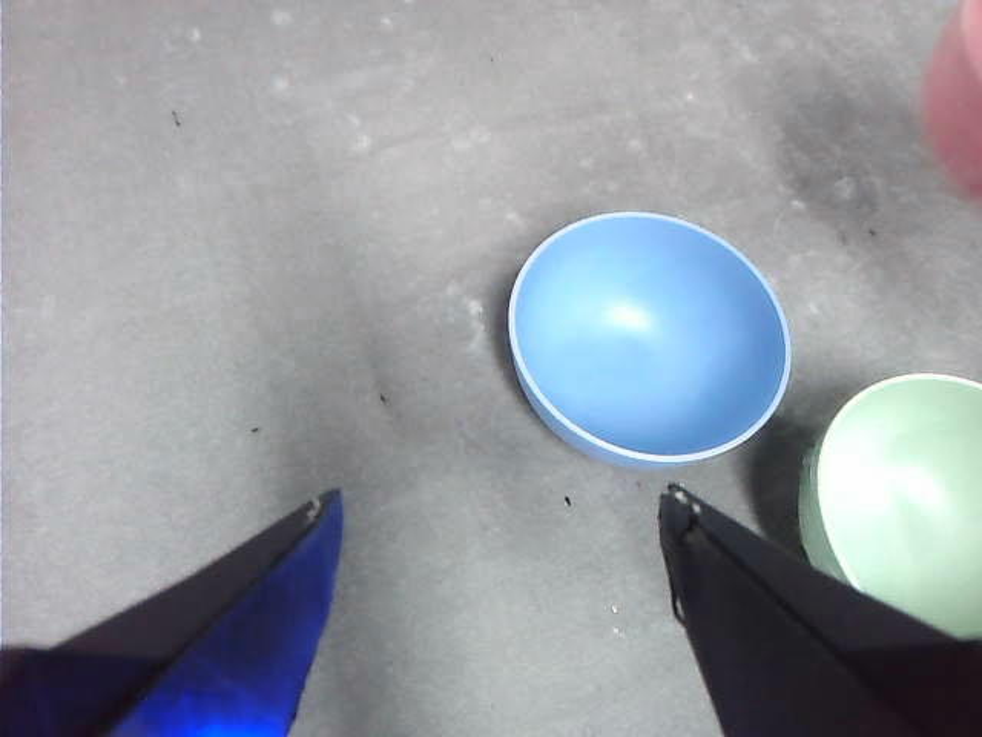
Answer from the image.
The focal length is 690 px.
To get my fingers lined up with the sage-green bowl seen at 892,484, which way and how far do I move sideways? Close to 23.1 cm to the right.
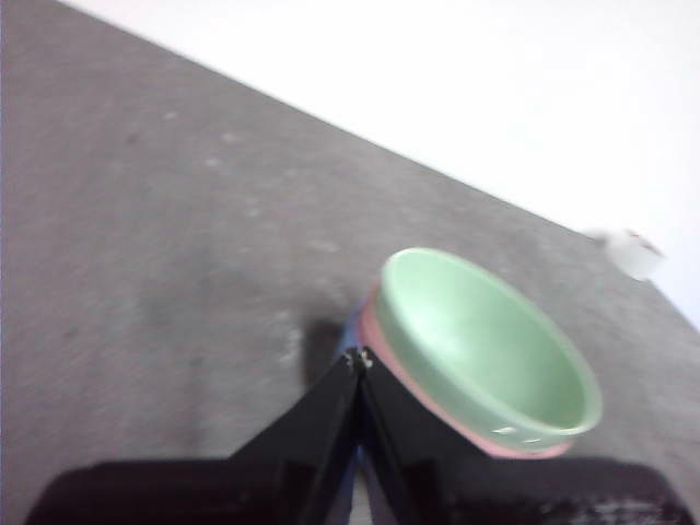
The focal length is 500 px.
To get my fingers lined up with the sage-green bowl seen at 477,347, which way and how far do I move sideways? Close to 8.8 cm to the right.
